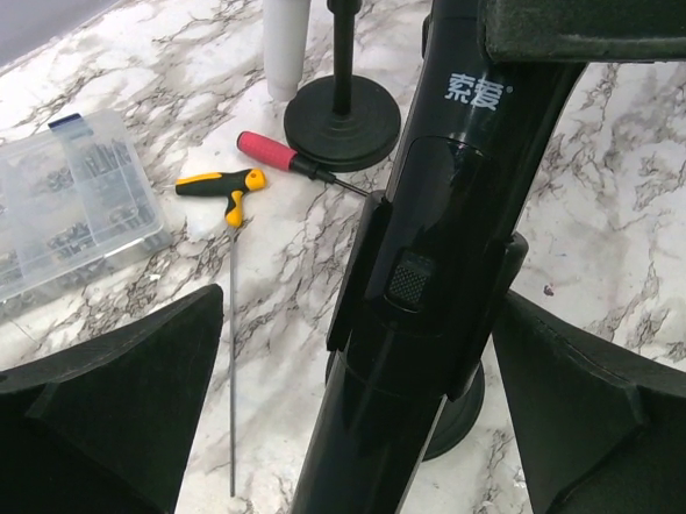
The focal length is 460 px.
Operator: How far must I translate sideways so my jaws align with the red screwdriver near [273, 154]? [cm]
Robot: Left 8 cm
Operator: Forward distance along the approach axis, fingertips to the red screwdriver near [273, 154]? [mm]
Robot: Approx. 239 mm
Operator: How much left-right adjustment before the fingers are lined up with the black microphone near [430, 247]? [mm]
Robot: Right 20 mm
